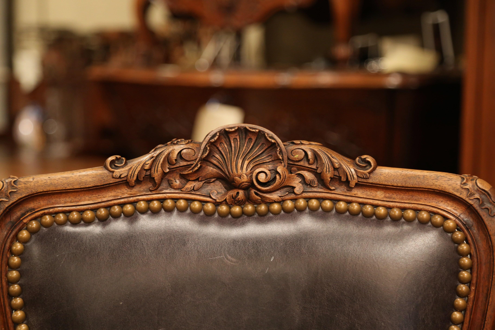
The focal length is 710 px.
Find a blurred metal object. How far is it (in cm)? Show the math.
Position in the image: (438, 35)
Endpoints: (429, 12), (450, 67)
Apparent size = √((450 − 429)² + (67 − 12)²) = 59 px
Actual size ≈ 22.9 cm
Depth = focal length × actual size ÷ apparent size = 710 × 22.9 ÷ 59 = 275.6 cm
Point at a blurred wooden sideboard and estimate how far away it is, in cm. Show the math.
Position in the image: (285, 111)
Endpoints: (89, 102), (458, 120)
Apparent size = √((458 − 89)² + (120 − 102)²) = 369 px
Actual size ≈ 109.3 cm
Depth = focal length × actual size ÷ apparent size = 710 × 109.3 ÷ 369 = 210.3 cm
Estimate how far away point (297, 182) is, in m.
1.15
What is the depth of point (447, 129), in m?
2.11
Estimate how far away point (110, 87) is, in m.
2.48
